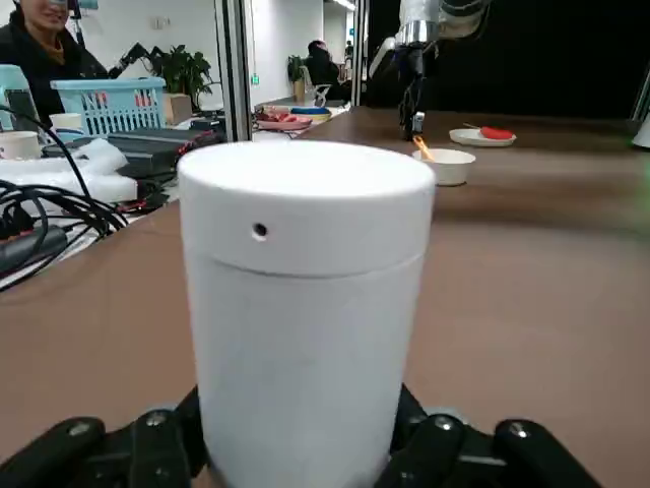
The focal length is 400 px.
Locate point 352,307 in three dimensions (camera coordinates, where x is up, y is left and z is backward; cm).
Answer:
(-1.2, -0.5, -8.0)

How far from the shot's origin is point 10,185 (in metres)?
0.455

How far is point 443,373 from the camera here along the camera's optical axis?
305mm

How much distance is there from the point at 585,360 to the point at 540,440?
0.279 m

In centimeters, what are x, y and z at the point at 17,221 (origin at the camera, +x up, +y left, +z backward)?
(3.4, 37.0, -46.8)

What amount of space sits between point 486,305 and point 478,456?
12.47 inches

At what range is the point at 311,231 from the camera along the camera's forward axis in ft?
0.229

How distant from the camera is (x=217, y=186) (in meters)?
0.071

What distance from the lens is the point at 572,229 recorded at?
0.561 m

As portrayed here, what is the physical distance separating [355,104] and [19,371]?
179.0 cm

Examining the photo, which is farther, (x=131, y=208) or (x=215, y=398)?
(x=131, y=208)

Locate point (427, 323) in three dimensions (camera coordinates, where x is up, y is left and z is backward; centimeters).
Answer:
(-6.8, -9.2, -36.1)

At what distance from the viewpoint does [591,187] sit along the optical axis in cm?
74.3

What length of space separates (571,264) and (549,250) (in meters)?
0.040

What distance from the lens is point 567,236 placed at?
539 mm

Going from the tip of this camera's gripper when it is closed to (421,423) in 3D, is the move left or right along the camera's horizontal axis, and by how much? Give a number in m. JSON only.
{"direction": "right", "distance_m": 0.034}

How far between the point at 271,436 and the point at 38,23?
1.926 m

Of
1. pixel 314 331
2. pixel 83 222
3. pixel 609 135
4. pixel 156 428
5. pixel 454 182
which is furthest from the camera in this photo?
pixel 609 135

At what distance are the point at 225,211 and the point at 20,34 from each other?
77.65 inches

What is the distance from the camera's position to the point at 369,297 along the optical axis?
0.080m

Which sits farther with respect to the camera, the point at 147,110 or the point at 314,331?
the point at 147,110

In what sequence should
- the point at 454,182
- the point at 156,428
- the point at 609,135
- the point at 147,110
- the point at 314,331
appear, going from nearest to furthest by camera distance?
the point at 314,331 < the point at 156,428 < the point at 454,182 < the point at 147,110 < the point at 609,135

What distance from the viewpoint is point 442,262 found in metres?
0.467

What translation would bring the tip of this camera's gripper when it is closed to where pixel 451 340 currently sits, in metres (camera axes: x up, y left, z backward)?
(-0.028, -0.116, -0.184)

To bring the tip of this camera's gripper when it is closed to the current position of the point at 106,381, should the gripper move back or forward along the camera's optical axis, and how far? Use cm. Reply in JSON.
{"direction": "forward", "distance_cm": 13.8}

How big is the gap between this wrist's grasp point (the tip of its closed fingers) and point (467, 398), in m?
0.178

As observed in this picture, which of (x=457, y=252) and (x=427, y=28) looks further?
(x=427, y=28)
